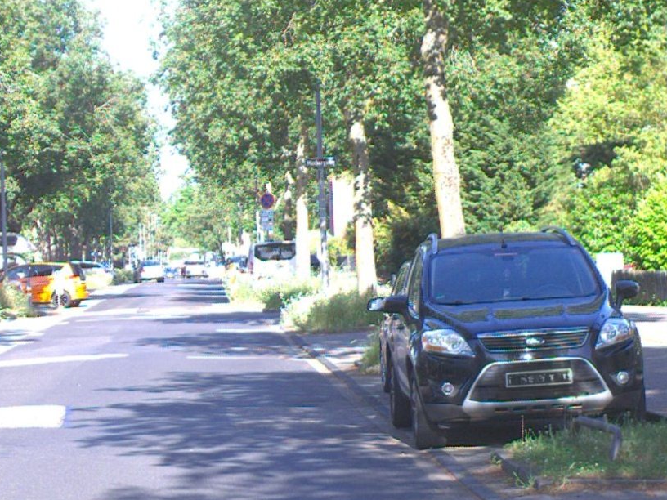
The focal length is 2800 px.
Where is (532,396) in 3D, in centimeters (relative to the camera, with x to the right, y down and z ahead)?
(154, 112, 2165)

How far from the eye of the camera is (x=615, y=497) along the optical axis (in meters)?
16.7

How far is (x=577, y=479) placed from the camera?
1733cm

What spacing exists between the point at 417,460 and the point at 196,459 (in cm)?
162

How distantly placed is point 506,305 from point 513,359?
2.38ft

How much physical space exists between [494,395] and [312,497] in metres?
4.16

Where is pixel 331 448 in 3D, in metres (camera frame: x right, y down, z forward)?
(-0.02, 1.53, 21.61)

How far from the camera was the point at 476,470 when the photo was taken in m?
19.7

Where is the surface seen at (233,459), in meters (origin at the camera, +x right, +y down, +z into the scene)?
(-0.73, 1.52, 20.42)

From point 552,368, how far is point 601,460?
3.68 m

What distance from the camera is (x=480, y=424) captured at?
21.8 metres

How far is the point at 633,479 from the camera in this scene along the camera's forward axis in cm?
1703

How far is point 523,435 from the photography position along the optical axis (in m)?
23.1

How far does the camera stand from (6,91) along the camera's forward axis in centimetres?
7332

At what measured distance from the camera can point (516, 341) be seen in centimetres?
2152

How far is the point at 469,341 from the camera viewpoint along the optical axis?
21815 mm
